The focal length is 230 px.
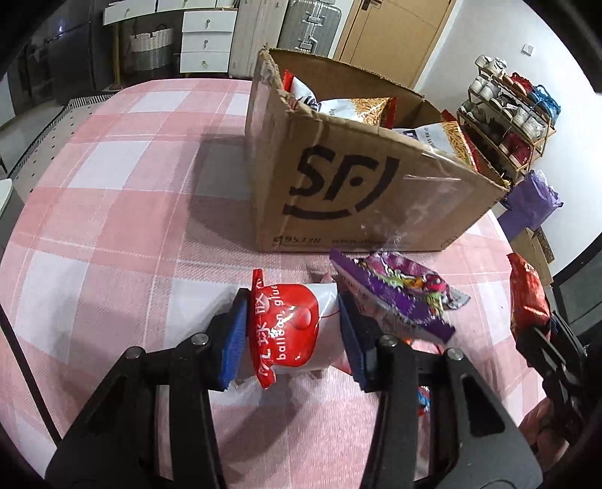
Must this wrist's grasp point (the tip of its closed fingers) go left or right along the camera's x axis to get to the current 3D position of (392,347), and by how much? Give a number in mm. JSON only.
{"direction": "right", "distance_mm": 34}

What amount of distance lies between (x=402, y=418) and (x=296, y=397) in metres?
0.125

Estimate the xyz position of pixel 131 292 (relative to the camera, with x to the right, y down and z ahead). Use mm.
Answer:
(-134, 42, 153)

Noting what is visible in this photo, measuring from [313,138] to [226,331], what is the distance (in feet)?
0.310

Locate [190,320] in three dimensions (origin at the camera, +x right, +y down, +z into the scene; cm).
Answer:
(-7.9, 6.0, 15.7)

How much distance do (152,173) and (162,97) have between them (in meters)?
0.239

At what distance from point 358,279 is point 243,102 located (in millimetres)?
370

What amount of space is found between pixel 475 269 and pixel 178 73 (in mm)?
2336

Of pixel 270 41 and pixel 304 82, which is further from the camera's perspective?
pixel 270 41

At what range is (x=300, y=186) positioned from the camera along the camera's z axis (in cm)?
13.5

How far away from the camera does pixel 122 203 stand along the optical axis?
0.194m

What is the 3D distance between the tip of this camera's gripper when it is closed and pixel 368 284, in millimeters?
61

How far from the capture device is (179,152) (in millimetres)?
254

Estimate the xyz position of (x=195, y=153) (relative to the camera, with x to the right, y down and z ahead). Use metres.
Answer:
(-0.125, -0.109, 0.258)

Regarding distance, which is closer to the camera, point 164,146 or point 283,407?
point 283,407

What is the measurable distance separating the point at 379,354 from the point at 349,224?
0.117m

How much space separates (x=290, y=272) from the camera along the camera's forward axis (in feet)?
0.666

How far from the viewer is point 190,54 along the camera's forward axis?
1.303 m

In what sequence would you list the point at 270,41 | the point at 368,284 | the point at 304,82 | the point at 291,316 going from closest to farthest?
the point at 291,316, the point at 368,284, the point at 304,82, the point at 270,41

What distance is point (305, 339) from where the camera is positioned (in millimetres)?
104

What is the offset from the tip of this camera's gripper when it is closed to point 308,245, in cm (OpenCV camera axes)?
(1.1, -3.1, 6.8)

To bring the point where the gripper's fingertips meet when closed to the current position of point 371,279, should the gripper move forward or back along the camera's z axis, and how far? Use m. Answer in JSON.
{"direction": "forward", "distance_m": 0.031}

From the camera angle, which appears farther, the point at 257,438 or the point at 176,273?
the point at 176,273

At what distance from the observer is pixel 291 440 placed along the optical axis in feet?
0.403

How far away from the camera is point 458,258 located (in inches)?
10.93

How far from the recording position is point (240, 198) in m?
0.235

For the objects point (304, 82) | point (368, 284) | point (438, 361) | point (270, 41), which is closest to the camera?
point (438, 361)
